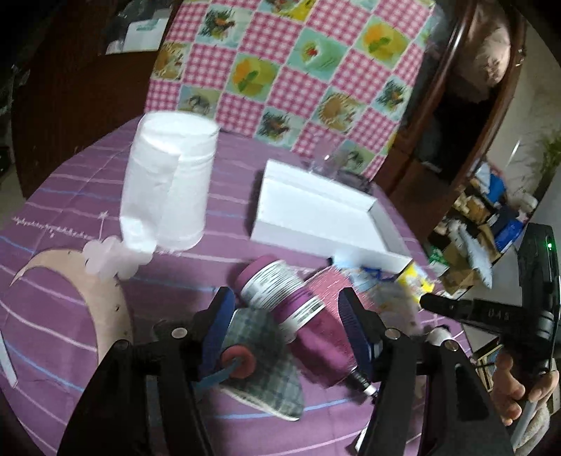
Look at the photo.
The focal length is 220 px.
can see the checked chair cover: yes
the spot at pixel (332, 392) distance from the white paper roll at (168, 182) (mm): 251
